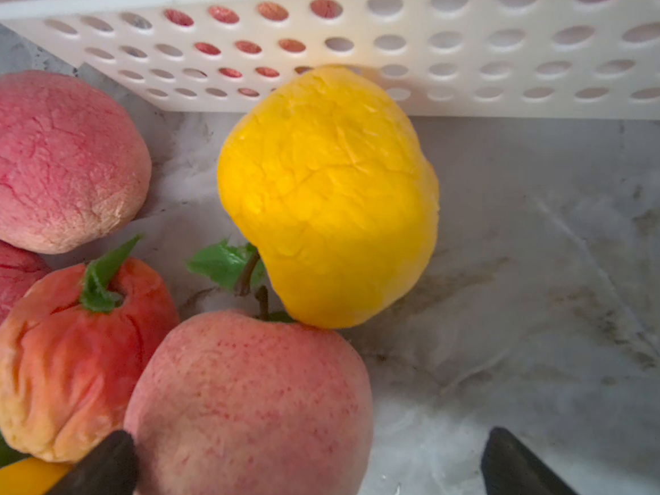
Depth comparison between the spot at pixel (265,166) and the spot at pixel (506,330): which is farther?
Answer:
spot at pixel (506,330)
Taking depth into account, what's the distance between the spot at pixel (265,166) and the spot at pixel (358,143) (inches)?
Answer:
1.0
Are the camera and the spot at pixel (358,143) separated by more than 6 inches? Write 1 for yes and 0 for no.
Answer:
0
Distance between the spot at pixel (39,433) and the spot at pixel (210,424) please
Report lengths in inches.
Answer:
2.5
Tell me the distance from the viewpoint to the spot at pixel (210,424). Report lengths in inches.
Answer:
3.6
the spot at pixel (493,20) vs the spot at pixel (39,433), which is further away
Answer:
spot at pixel (39,433)
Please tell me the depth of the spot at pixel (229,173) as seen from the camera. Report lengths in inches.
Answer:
4.1
